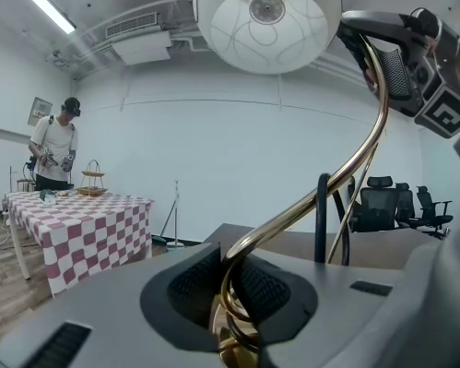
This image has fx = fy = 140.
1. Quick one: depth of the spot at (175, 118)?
178.3 cm.
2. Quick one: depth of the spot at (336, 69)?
133.6 cm.
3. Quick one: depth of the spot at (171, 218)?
185.2 cm.
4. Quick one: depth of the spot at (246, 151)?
182.0 cm.
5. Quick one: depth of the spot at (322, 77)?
174.6 cm.
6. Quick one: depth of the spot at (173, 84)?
174.8 cm.
